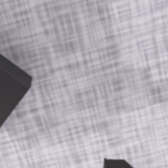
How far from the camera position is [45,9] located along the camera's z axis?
215 millimetres

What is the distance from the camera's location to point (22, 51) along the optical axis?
220 mm

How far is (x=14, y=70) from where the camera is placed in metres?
0.207

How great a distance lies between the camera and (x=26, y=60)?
0.725 feet

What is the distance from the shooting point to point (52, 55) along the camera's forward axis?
221 millimetres

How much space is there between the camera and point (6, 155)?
0.767 ft
